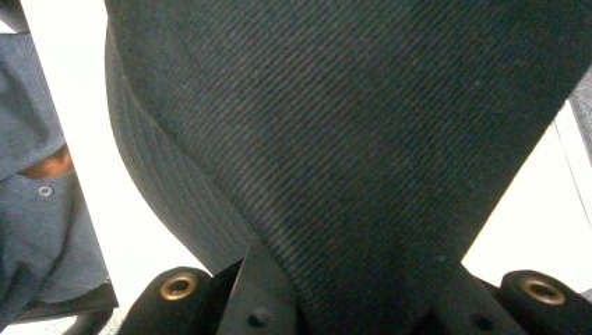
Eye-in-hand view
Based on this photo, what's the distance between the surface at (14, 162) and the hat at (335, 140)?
~0.462 metres.
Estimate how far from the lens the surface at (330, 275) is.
~0.061 metres.
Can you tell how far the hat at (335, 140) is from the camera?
~0.057 metres.
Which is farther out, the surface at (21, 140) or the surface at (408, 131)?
The surface at (21, 140).
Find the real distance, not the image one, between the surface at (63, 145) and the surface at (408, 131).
~0.472 metres.
